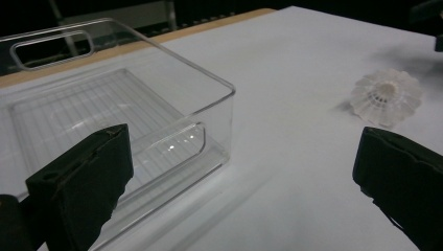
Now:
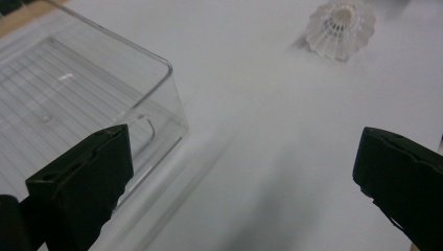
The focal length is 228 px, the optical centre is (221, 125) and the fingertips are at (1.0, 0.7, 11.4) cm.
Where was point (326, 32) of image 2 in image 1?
[369, 101]
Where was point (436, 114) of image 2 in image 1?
out of view
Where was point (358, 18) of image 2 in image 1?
[403, 92]
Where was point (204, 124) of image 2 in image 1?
[245, 158]
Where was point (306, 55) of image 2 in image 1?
[349, 118]
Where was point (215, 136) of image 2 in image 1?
[255, 170]
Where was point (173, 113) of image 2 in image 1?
[218, 142]
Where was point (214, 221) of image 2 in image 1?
out of view
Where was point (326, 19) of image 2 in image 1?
[370, 90]
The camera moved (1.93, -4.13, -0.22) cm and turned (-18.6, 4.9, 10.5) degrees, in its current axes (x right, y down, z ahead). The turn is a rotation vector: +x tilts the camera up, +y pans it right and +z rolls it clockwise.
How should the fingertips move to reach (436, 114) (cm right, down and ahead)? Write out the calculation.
Match in image 1: out of view, so can't triangulate
Depth by eye ≈ 21.5 cm
Right of the camera ≈ 20.5 cm
Down from the camera ≈ -1.1 cm
From the fingertips = (right, down, depth) - fingertips = (20.5, -1.1, 21.5) - (1.0, 0.7, 11.4) = (19.5, -1.8, 10.1) cm
Is that point where the fingertips would close? no
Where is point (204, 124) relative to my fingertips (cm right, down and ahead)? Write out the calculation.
Match in image 1: (245, 158)
Lens distortion: small
Without the rotation = (245, 158) rotated by (18.6, -4.9, -10.5) degrees = (224, 81)
Disparity in y = 81 - 124 = -43 px
Pixels from centre = 81 - 125 = -44 px
Depth = (focal length * move down - pixels from centre * move ahead) / disparity = (228 * (-4.13) - (-44) * (-0.22)) / (-43) = (-941.64 - 9.68) / (-43) = -951.32 / (-43) = 22.1 cm
Right of the camera = (x - centre x) * depth / focal length = (204 - 221) * 22.1 / 228 = -1.6 cm
Down from the camera = (y - centre y) * depth / focal length = (124 - 125) * 22.1 / 228 = -0.1 cm
From the fingertips = (right, down, depth) - fingertips = (-1.6, -0.1, 22.1) - (1.0, 0.7, 11.4) = (-2.6, -0.8, 10.7) cm
Is that point where the fingertips would close? no
